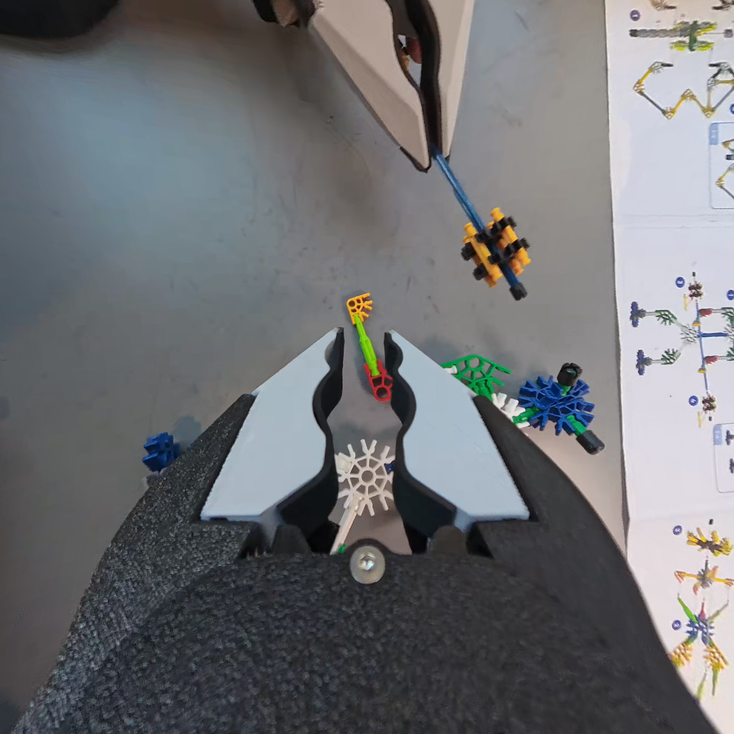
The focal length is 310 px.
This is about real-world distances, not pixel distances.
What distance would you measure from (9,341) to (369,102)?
21.2 cm

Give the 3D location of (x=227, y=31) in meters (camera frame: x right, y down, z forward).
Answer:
(-0.077, -0.186, 0.171)

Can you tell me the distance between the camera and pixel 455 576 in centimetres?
5.0

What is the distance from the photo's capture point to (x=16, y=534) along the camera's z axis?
16.2cm

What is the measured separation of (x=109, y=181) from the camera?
0.544ft

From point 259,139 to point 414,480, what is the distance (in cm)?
19.9

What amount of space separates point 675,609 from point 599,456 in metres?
0.114

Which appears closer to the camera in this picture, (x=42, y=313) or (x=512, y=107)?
(x=42, y=313)

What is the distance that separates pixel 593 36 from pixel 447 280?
180 mm

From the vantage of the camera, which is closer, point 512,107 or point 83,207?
point 83,207

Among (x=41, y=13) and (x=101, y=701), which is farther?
(x=41, y=13)

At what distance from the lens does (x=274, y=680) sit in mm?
40

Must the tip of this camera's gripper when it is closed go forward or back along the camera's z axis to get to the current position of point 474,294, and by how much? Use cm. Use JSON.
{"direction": "forward", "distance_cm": 3.4}

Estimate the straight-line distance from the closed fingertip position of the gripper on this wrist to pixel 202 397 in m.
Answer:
0.099

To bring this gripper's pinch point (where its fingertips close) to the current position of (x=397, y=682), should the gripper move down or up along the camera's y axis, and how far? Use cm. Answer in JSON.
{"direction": "down", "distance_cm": 5.5}

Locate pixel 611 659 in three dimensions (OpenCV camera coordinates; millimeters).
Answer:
(33, 40, 42)

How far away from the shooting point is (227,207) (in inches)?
6.78

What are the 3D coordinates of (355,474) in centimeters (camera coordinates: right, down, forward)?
(-0.7, 6.1, 17.4)

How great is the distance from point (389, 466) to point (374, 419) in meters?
0.028

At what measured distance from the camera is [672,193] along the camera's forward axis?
0.649 ft

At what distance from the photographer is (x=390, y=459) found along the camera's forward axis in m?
0.176

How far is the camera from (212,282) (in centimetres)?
17.2

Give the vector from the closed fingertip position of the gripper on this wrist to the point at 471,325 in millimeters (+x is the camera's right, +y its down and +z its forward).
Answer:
(63, -10, 34)

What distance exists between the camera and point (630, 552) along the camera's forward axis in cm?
19.7

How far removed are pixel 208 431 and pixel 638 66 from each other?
0.318 m
